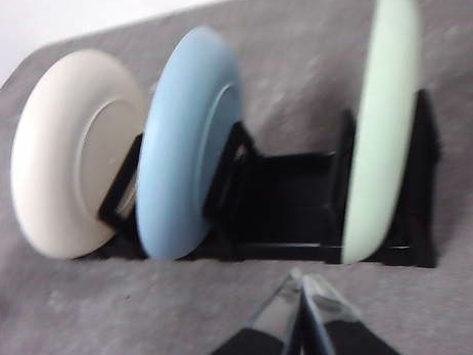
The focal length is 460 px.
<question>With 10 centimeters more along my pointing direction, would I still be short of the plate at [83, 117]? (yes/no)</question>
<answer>Yes.</answer>
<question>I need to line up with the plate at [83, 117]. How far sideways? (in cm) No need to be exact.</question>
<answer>Just about 19 centimeters to the left.</answer>
